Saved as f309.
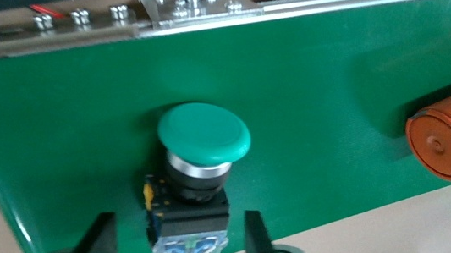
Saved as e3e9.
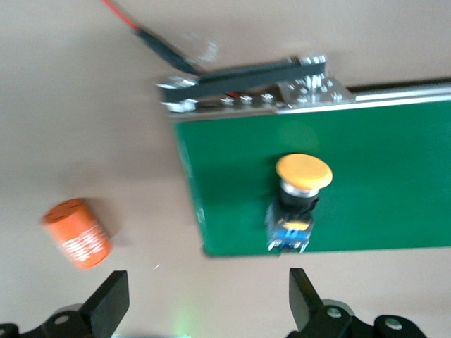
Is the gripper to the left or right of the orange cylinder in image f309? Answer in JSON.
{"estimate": "left"}

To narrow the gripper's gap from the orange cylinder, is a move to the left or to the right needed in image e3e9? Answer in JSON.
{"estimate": "left"}

